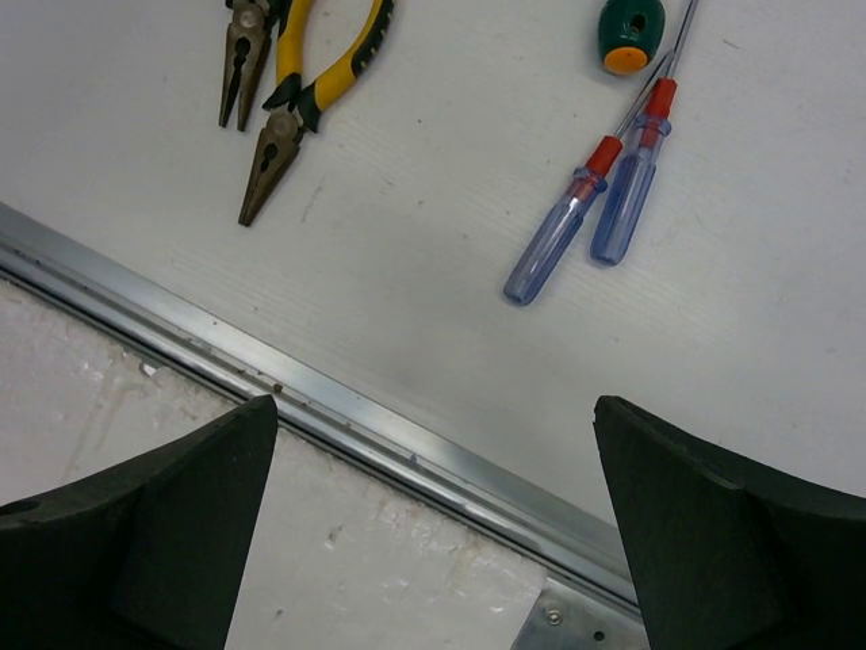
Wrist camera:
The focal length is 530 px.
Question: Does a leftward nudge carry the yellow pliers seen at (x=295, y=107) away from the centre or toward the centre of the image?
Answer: Away from the centre.

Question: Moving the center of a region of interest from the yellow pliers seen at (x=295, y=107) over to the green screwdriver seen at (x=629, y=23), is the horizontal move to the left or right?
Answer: Right.

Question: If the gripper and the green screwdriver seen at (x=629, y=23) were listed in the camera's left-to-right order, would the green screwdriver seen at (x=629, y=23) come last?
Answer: Yes.

